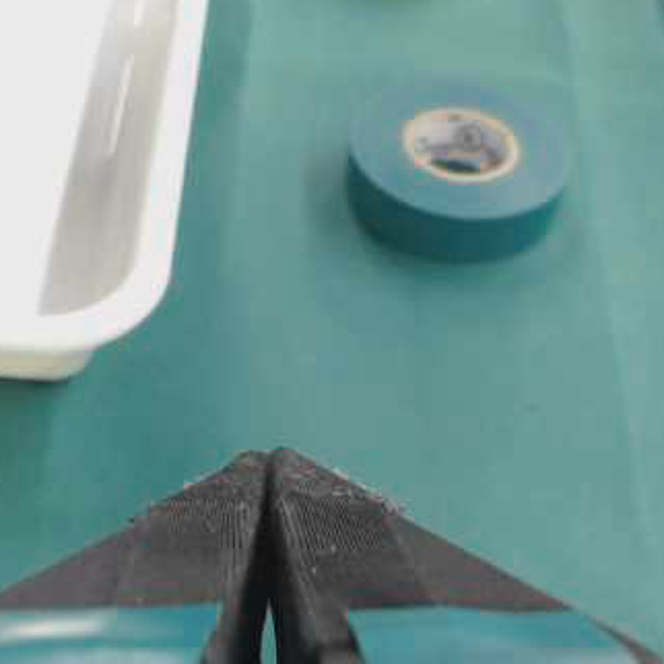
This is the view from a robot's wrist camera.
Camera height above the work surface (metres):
0.245
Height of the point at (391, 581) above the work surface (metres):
0.172
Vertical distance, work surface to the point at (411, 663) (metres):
0.184
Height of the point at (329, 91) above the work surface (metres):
0.000
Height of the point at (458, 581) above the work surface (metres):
0.173
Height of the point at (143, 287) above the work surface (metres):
0.035
